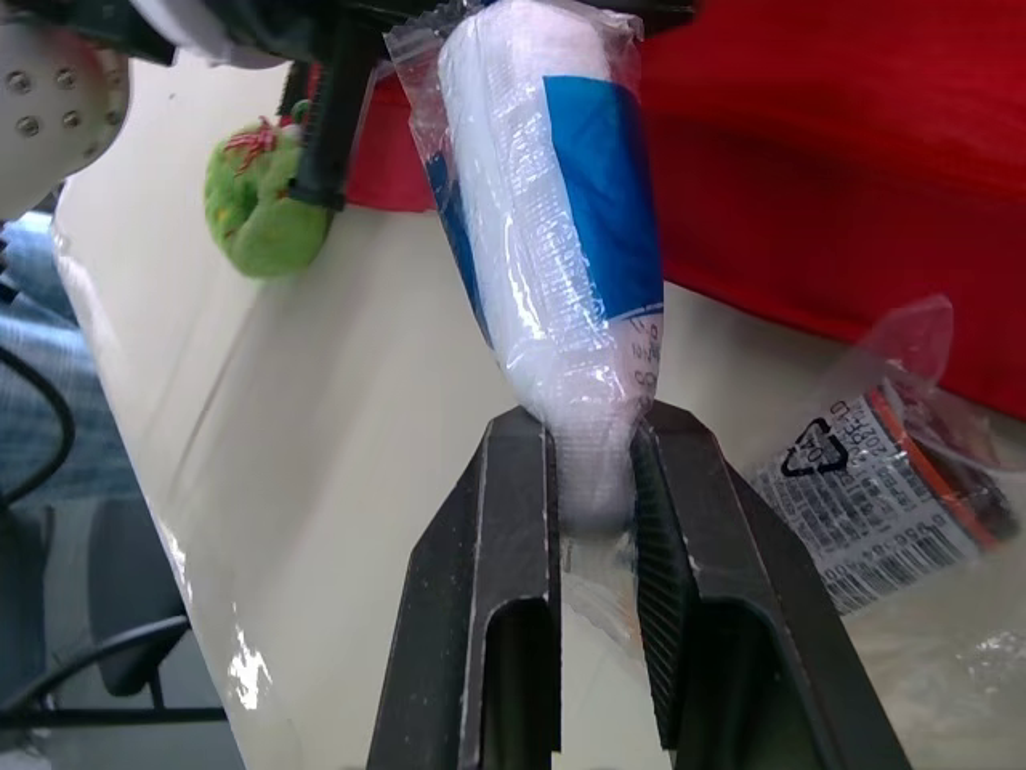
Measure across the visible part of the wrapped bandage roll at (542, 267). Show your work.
Actual size ~ 2.9 cm
Opposite edges: (466, 290), (658, 232)
Size in pixels = sqrt((658 - 466)**2 + (290 - 232)**2) = 201 px
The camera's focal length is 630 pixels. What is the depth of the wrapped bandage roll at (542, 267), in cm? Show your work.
Depth = focal length * actual size / size in pixels = 630 * 2.9 / 201 = 9.1 cm
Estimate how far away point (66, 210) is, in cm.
50.7
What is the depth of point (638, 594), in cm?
7.4
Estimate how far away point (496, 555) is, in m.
0.06
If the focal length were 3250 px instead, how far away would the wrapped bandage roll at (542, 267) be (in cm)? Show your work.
Depth = focal length * actual size / size in pixels = 3250 * 2.9 / 201 = 46.9 cm
